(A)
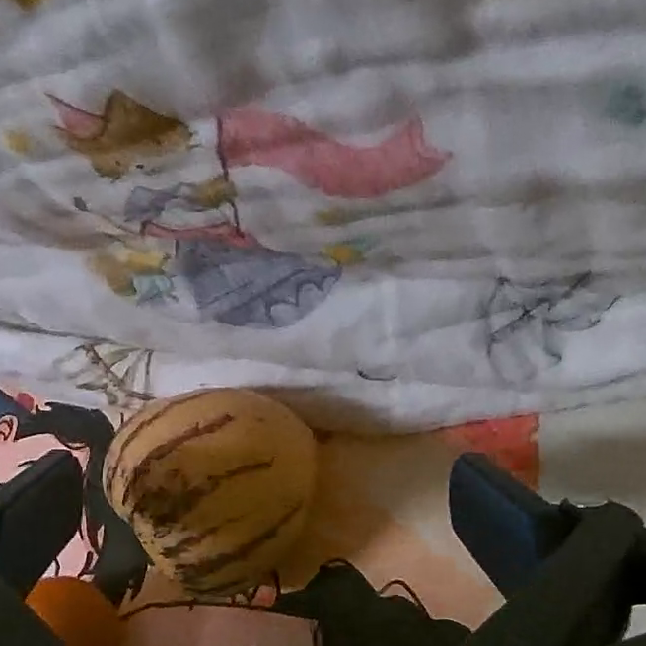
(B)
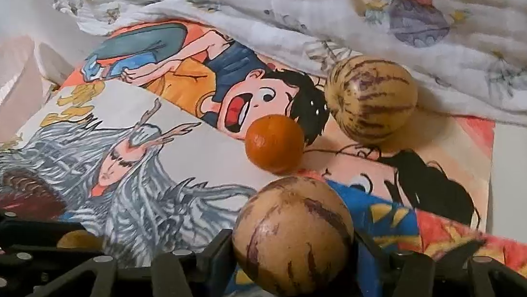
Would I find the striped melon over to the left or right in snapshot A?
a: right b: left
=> b
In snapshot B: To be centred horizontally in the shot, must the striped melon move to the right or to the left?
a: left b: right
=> a
